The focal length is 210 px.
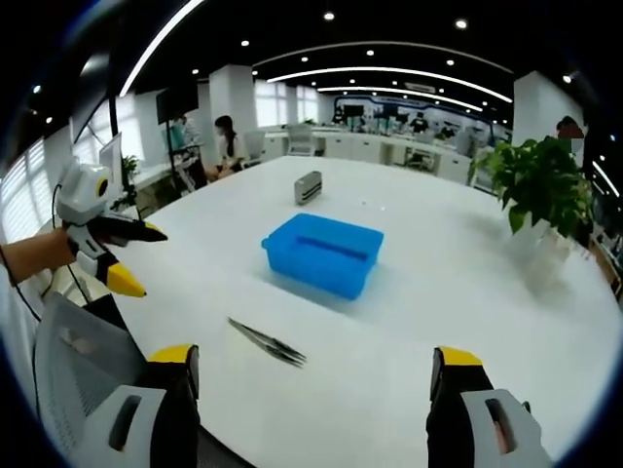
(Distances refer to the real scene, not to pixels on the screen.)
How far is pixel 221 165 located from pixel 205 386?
2.457 metres

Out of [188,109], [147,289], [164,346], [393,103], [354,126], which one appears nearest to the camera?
[164,346]

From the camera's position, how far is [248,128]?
3783 mm

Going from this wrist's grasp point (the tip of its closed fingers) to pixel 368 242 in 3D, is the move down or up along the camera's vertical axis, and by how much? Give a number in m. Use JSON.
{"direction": "up", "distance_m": 0.075}

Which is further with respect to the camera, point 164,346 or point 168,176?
point 168,176

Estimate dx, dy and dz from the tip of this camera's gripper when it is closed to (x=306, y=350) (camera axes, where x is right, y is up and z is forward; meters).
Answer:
(-0.014, -0.057, 0.099)

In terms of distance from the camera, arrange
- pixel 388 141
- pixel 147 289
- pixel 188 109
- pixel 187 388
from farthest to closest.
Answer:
pixel 388 141
pixel 188 109
pixel 147 289
pixel 187 388

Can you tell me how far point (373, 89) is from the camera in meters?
4.371

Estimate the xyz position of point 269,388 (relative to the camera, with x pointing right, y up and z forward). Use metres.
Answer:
(-0.049, -0.150, 0.184)

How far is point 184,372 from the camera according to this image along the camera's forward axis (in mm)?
69

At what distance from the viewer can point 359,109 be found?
4.560m

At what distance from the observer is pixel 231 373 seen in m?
0.195

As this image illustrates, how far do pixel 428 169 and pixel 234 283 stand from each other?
193.23 inches

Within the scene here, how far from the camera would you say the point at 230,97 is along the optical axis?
2.988 metres

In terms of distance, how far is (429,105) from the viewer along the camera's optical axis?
12.305 feet

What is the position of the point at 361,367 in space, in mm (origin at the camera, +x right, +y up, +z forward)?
(54, -133, 203)

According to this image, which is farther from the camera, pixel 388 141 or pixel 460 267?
pixel 388 141

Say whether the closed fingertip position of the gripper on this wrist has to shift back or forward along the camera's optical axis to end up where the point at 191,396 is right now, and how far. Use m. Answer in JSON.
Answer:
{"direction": "back", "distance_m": 0.060}

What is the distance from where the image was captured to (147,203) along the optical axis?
8.218 feet

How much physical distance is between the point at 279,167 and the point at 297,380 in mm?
959

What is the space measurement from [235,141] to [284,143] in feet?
3.764

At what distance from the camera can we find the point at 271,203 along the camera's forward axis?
0.578m

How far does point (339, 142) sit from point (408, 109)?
131.52 inches

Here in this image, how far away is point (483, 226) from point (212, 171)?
248.1 centimetres

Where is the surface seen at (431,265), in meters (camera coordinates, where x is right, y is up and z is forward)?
(0.219, -0.029, 0.339)

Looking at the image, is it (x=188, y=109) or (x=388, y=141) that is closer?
(x=188, y=109)

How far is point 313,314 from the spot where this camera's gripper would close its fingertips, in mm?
146
